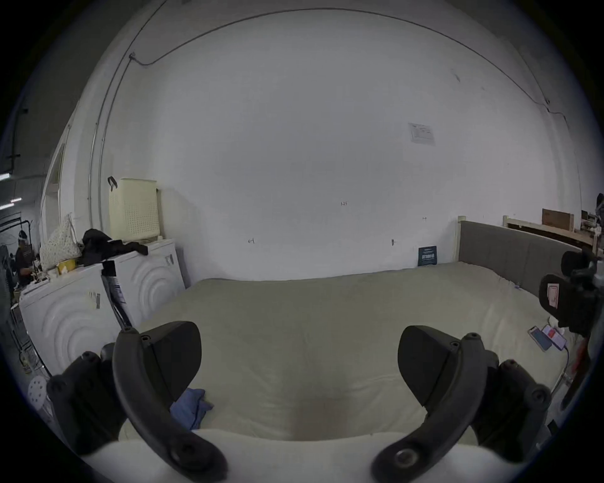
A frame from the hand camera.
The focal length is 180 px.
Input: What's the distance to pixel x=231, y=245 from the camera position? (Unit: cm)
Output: About 120.8 centimetres from the camera.
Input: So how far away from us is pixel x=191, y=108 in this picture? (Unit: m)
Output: Around 1.016 metres.
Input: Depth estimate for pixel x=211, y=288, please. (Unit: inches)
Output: Maybe 40.8 inches.
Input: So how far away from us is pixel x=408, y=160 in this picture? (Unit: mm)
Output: Pixel x=408, y=160 sits about 1015 millimetres away.
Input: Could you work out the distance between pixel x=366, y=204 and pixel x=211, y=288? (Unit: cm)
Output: Roughly 114.3 centimetres.
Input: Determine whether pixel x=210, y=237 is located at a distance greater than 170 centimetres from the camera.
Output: no
